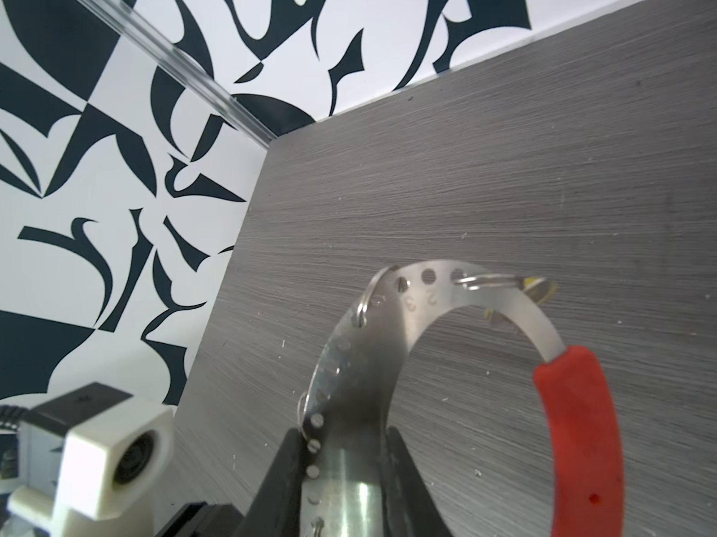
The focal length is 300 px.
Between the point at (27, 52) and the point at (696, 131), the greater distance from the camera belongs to the point at (27, 52).
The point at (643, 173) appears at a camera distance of 24.2 cm.
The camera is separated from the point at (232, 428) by 42.6 cm.
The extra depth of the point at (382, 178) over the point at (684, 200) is 18.8 cm.
